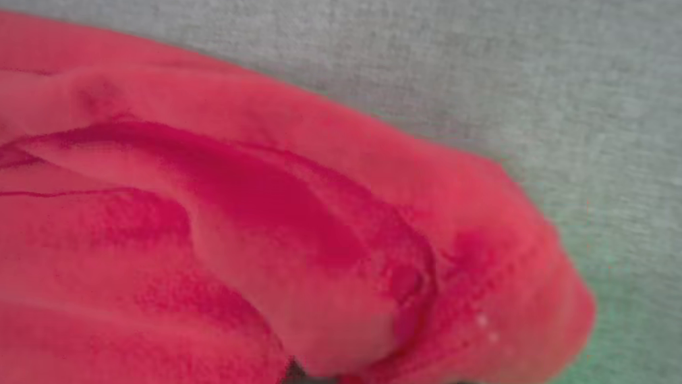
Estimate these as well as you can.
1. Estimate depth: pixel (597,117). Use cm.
8.0 centimetres
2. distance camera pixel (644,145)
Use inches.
3.0 inches
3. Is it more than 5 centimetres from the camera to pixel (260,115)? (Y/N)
Y
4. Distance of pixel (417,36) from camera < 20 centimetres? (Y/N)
Y
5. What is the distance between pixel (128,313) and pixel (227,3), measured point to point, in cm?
9.7 centimetres
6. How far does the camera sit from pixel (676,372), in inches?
3.0 inches
